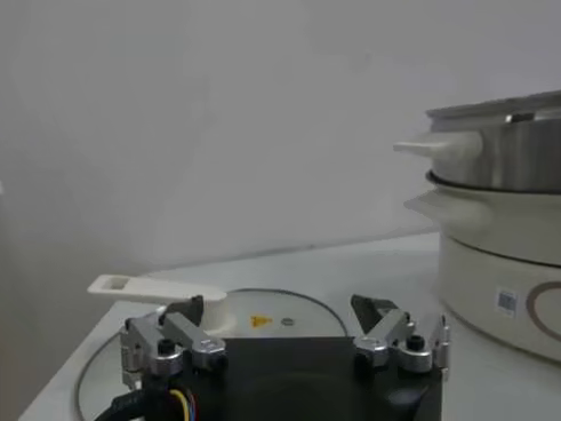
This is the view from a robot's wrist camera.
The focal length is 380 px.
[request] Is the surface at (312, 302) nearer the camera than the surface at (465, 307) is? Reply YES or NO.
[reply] NO
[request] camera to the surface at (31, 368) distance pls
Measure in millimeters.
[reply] Approx. 735 mm
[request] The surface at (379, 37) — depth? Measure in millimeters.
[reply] Approx. 643 mm
